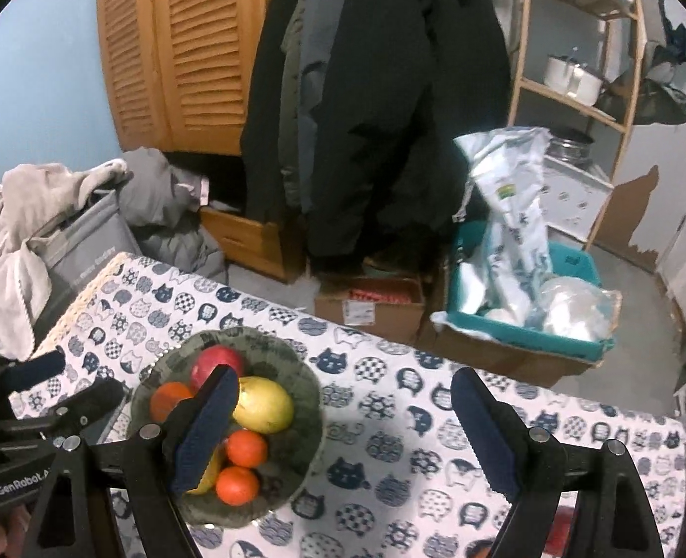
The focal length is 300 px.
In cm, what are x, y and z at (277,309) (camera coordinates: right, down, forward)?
(-9.5, 4.4, 43.1)

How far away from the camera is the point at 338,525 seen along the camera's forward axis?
227mm

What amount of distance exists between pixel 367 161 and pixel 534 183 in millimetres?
328

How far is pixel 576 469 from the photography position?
0.05m

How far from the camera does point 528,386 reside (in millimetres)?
331

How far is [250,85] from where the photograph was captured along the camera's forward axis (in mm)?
512

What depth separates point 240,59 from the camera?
0.52 metres

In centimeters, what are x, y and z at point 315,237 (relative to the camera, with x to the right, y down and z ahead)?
(-5.4, -8.1, 59.7)

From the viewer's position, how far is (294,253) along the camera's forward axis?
36.35 inches

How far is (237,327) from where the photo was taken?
40.5 cm

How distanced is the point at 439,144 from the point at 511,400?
1.375ft

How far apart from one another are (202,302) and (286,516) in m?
0.33

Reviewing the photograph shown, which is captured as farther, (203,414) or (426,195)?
(426,195)

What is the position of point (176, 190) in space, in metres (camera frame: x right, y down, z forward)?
(-0.479, -0.260, 0.759)

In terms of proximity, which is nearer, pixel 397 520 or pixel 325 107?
pixel 397 520

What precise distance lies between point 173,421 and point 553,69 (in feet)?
2.78

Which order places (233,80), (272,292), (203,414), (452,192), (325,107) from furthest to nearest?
(272,292) > (233,80) > (452,192) > (325,107) > (203,414)

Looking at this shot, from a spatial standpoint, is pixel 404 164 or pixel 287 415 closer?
pixel 287 415

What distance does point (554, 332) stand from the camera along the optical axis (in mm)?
442

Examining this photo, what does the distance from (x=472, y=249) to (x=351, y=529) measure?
1.843ft

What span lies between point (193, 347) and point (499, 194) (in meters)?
0.51

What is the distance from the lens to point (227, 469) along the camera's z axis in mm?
252

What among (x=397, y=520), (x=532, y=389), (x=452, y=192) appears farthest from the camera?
(x=452, y=192)
